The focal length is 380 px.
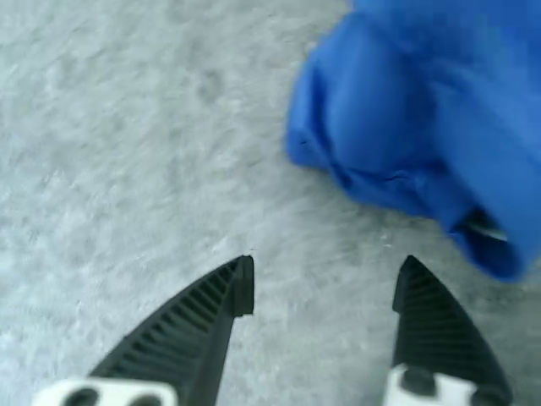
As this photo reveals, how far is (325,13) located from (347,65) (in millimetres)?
60

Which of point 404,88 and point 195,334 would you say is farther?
point 404,88

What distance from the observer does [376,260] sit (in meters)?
0.191

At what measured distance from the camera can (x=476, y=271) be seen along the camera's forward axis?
185mm

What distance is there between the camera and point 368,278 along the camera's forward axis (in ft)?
0.630

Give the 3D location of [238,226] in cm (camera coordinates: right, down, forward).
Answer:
(-1.6, 1.2, 20.0)

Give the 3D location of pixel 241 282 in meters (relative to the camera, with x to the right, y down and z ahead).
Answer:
(-0.009, 0.025, 0.118)

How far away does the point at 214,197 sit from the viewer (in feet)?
0.660

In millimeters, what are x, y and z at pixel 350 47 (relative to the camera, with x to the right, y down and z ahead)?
(30, -59, 144)

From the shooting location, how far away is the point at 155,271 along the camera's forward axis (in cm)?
20.8

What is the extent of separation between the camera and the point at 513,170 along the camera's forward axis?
108mm

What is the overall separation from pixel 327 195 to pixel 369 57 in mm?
74

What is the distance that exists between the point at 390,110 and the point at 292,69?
7.3 cm

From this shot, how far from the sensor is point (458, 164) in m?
0.122

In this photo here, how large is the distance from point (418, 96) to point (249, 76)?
3.70 inches

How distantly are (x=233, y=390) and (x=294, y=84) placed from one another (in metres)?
0.163

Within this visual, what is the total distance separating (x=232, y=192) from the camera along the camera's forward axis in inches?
7.87

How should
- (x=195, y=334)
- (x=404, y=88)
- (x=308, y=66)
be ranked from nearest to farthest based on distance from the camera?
(x=195, y=334), (x=404, y=88), (x=308, y=66)

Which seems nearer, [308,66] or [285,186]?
[308,66]

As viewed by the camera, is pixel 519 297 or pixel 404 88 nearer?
pixel 404 88

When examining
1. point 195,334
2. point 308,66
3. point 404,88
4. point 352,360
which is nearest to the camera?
point 195,334

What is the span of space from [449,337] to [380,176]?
7.7 centimetres

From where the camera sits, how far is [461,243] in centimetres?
13.8
